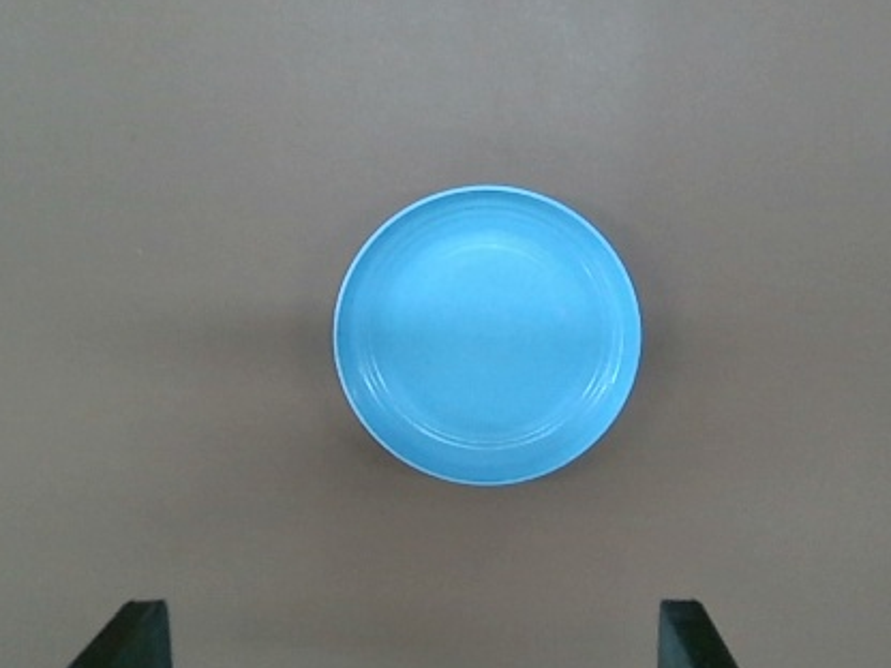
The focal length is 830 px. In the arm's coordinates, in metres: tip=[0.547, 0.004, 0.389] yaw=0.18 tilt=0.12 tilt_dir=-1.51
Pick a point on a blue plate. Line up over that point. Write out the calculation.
Blue plate: pixel (489, 307)
Going straight down, the gripper lands at: (461, 278)
Gap right in the image: about 0.018 m
Gap up in the image: about -0.020 m
Image right, in the arm's axes = (cos(yaw), sin(yaw)) = (cos(0.18), sin(0.18)) = (0.984, 0.179)
Image up, in the arm's axes = (-sin(yaw), cos(yaw)) = (-0.179, 0.984)
Move = gap right * image right + gap up * image up = 0.018 * (0.984, 0.179) + (-0.020) * (-0.179, 0.984) = (0.021, -0.016) m
Goal = tip + move = (0.547, 0.004) + (0.021, -0.016) = (0.568, -0.012) m
Distance to move = sqrt(0.021^2 + (-0.016)^2) = 0.026 m
Lined up before moving (within 0.02 m)? 0.026 >= 0.02, so no
